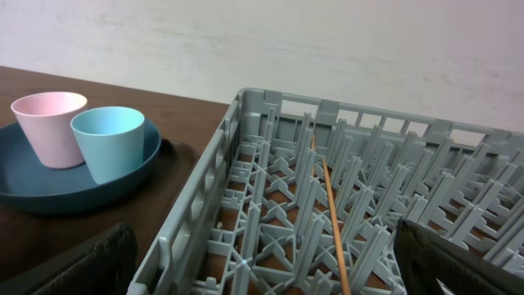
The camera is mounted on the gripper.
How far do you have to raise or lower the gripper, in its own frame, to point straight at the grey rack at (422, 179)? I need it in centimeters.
15.5 centimeters down.

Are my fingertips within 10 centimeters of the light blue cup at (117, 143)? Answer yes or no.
no

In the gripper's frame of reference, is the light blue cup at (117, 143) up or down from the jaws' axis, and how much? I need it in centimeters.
4.5 centimeters down.

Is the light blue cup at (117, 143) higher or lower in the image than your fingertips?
Higher.

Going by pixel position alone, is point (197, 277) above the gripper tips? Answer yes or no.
No.

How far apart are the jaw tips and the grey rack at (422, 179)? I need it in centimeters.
About 42.8 centimeters.

